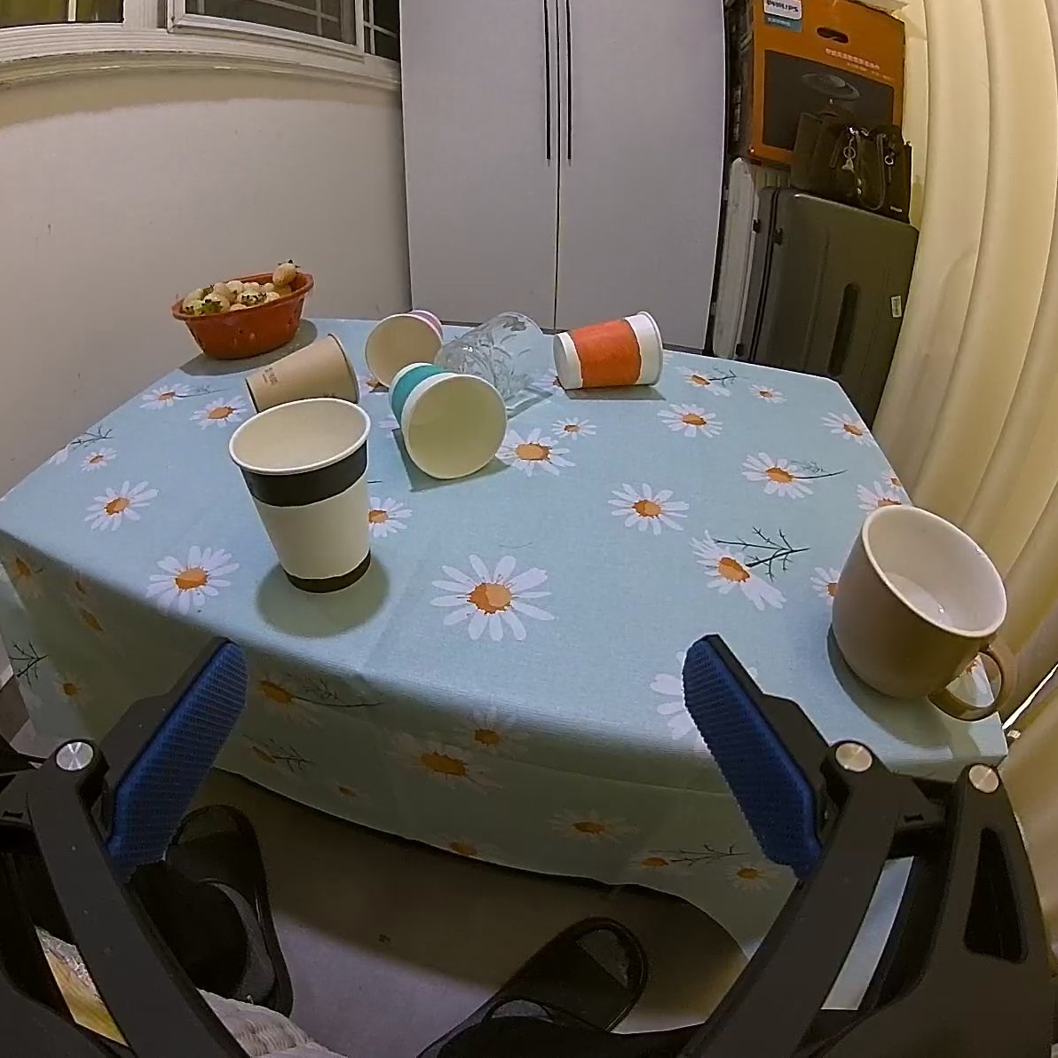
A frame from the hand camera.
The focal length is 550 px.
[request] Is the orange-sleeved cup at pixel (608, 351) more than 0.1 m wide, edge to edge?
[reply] No
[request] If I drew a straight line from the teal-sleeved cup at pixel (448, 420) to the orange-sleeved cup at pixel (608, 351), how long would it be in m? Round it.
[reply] 0.19 m
